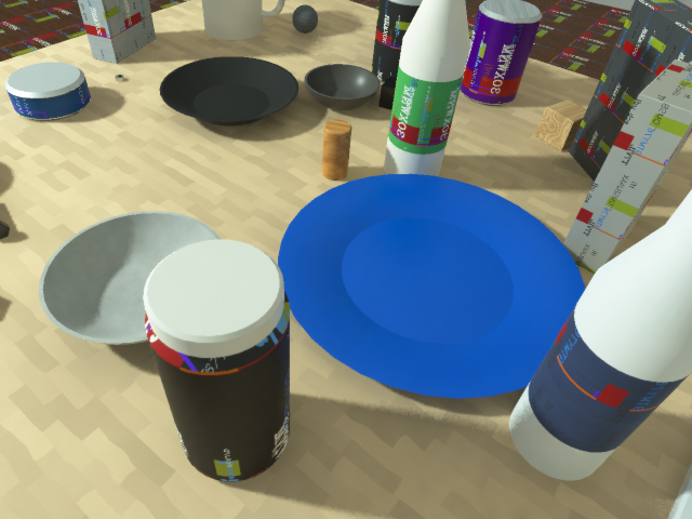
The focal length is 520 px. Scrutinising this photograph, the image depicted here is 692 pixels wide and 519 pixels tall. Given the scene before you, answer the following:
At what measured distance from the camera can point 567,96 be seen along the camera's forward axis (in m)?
0.71

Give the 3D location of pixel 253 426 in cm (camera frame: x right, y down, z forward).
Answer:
(-4.9, 8.8, 27.2)

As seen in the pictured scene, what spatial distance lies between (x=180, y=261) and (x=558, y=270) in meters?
0.33

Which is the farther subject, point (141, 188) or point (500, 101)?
point (500, 101)

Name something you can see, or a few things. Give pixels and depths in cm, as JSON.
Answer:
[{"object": "plate", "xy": [229, 90], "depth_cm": 65.6}, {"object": "bowl", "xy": [342, 85], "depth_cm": 67.8}, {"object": "jar", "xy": [223, 355], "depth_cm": 22.4}]

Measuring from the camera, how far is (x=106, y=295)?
405mm

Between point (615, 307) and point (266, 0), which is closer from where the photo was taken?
point (615, 307)

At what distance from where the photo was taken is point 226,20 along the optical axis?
2.472ft

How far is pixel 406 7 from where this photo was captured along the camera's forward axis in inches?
24.67

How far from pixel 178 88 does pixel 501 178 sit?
15.59 inches

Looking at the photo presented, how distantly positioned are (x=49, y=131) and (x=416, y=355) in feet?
1.57

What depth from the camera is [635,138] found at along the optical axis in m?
0.39

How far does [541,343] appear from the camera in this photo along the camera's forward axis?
395 millimetres

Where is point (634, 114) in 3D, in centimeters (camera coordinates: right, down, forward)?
(20.7, -10.4, 38.3)

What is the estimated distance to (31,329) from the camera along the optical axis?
382 millimetres

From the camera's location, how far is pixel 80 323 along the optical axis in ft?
1.22

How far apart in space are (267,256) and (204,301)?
3.9cm
